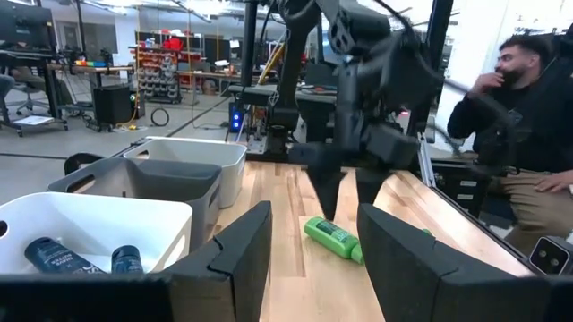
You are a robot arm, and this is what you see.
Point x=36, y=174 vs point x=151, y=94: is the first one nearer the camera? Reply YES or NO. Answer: YES
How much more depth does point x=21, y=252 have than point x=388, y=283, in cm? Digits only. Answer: 23
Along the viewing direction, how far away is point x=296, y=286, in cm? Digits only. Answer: 35
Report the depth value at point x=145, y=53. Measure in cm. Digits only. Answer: 383
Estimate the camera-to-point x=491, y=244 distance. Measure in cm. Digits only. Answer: 45
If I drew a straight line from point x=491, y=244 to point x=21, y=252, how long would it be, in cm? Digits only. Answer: 63
